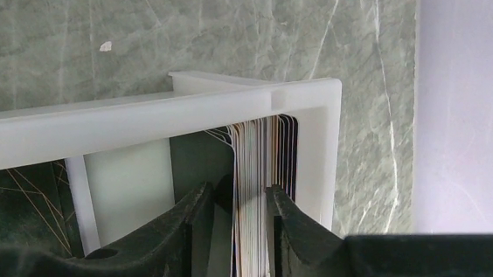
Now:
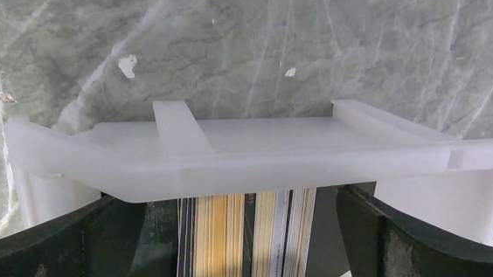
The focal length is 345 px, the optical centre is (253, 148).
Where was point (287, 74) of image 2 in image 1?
[102, 49]
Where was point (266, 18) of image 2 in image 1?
out of view
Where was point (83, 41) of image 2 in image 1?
out of view
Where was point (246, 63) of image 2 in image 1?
[46, 38]
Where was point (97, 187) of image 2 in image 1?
out of view
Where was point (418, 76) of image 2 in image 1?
[248, 43]
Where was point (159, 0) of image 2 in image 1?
out of view
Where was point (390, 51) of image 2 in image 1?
[213, 18]
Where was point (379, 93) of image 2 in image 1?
[212, 62]
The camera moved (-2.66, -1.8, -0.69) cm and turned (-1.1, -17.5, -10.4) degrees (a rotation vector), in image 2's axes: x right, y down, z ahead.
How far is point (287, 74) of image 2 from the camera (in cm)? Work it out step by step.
Match in image 1: (102, 49)
Lens distortion: small
With the camera's turn undone = (102, 49) rotated by (1.1, 17.5, 10.4) degrees = (234, 34)
Parallax in x = 234 - 287 = -53 px
Pixels from centre = 234 - 253 = -19 px
Depth = (focal length * move right - pixels from centre * move ahead) / parallax = (345 * (-2.66) - (-19) * (-0.69)) / (-53) = (-917.7 - 13.11) / (-53) = -930.81 / (-53) = 17.6 cm
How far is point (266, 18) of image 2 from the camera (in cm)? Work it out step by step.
Match in image 1: out of view, so can't triangulate
Depth: about 15.9 cm
